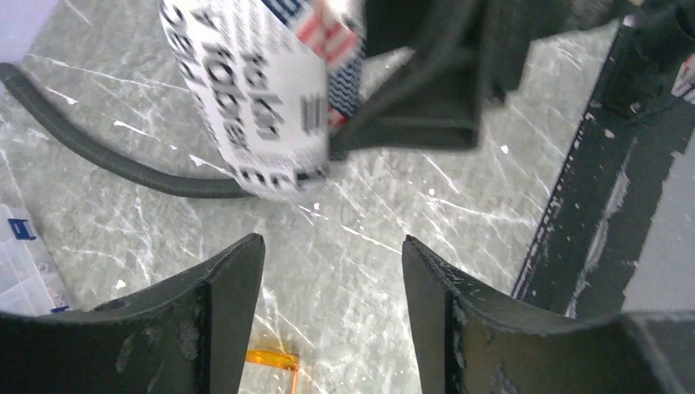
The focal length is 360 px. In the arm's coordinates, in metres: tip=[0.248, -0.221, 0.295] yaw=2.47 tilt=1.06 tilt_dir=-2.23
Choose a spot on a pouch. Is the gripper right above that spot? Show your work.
Pouch: at (262, 99)
Spot straight below the gripper: (349, 253)
Error right in the picture ≈ -0.029 m
Error up in the picture ≈ 0.057 m
Picture right, in the arm's axes = (cos(yaw), sin(yaw)) = (cos(2.47), sin(2.47)) = (-0.783, 0.622)
Picture up, in the arm's axes = (-sin(yaw), cos(yaw)) = (-0.622, -0.783)
Move = error right × picture right + error up × picture up = -0.029 × (-0.783, 0.622) + 0.057 × (-0.622, -0.783) = (-0.013, -0.063) m
Goal = tip + move = (0.248, -0.221) + (-0.013, -0.063) = (0.235, -0.284) m
Distance to move = √((-0.013)² + (-0.063)²) = 0.064 m
Lined up (within 0.02 m)? 0.064 ≥ 0.02, so no
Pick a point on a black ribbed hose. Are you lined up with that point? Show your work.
Black ribbed hose: at (99, 157)
Spot straight below the gripper: (349, 253)
Error right in the picture ≈ -0.306 m
Error up in the picture ≈ 0.113 m
Picture right, in the arm's axes = (cos(yaw), sin(yaw)) = (cos(2.47), sin(2.47)) = (-0.783, 0.622)
Picture up, in the arm's axes = (-sin(yaw), cos(yaw)) = (-0.622, -0.783)
Move = error right × picture right + error up × picture up = -0.306 × (-0.783, 0.622) + 0.113 × (-0.622, -0.783) = (0.169, -0.279) m
Goal = tip + move = (0.248, -0.221) + (0.169, -0.279) = (0.417, -0.500) m
Distance to move = √(0.169² + (-0.279)²) = 0.326 m
Lined up (within 0.02 m)? 0.326 ≥ 0.02, so no
